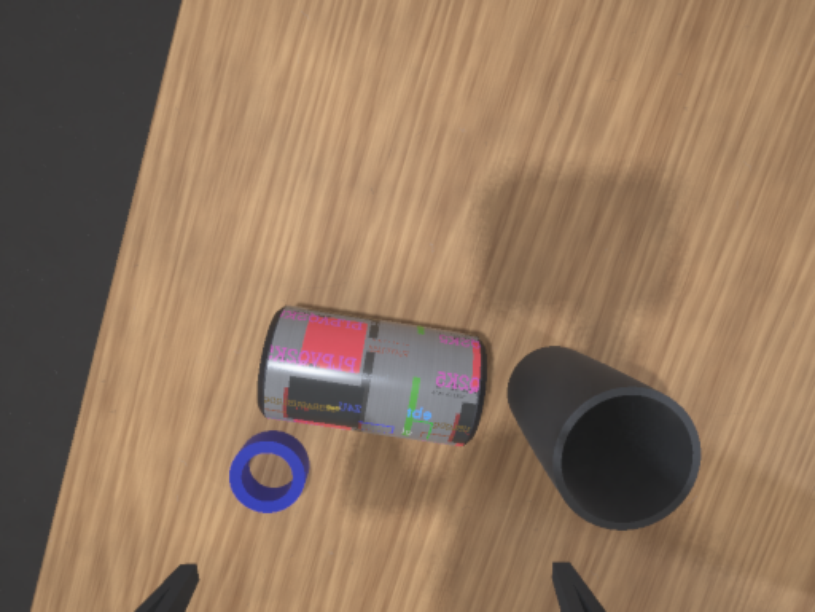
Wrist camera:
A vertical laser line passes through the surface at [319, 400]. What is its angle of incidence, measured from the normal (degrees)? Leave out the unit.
18

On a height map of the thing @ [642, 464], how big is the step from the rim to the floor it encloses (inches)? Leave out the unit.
4.3

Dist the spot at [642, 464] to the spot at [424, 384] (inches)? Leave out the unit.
4.8

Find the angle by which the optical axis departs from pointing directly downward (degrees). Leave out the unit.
7

